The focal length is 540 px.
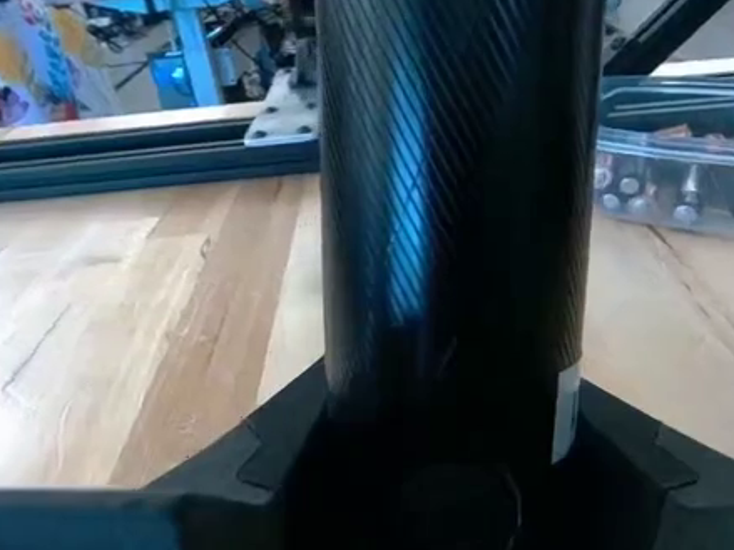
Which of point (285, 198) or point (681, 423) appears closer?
point (681, 423)

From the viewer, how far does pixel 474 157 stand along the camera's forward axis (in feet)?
0.20

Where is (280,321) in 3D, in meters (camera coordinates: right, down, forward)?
(-0.038, 0.021, 0.240)

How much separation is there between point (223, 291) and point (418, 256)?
0.708ft

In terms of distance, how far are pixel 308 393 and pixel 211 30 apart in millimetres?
2177

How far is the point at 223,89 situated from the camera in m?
2.05

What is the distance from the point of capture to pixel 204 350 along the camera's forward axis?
0.23 meters

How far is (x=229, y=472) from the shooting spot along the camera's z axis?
61mm

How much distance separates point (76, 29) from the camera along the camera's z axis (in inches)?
107.74

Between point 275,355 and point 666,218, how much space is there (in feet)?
0.67

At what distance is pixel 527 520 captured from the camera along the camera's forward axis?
0.232 ft

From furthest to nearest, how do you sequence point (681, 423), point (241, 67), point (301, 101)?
point (241, 67), point (301, 101), point (681, 423)

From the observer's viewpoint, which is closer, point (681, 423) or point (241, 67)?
point (681, 423)

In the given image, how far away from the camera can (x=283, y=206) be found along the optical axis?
1.105 ft

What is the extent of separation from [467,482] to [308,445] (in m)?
0.02

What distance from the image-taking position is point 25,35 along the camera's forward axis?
2.45m

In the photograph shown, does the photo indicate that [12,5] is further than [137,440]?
Yes

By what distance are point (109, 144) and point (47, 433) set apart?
0.924 ft

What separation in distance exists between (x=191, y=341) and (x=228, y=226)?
0.10 m

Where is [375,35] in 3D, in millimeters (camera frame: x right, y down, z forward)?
(1, -27, 61)

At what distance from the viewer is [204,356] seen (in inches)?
8.90

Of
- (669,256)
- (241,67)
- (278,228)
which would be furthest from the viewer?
(241,67)

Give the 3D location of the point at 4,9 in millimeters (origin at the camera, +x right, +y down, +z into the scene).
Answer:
(-1543, -1132, 2335)
